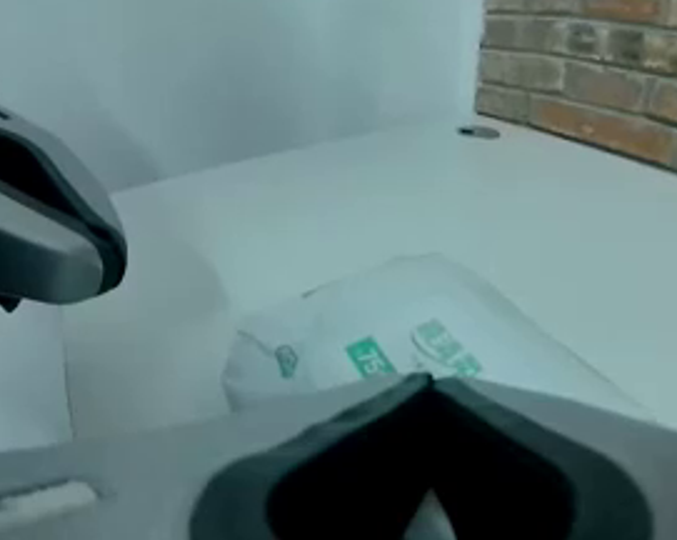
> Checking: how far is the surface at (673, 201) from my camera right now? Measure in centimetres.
around 31 centimetres
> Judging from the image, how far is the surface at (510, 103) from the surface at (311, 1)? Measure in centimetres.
around 35 centimetres
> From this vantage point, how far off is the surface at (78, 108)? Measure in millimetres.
around 368 millimetres
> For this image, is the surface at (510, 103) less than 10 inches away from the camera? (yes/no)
no
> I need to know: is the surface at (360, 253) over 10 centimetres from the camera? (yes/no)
yes
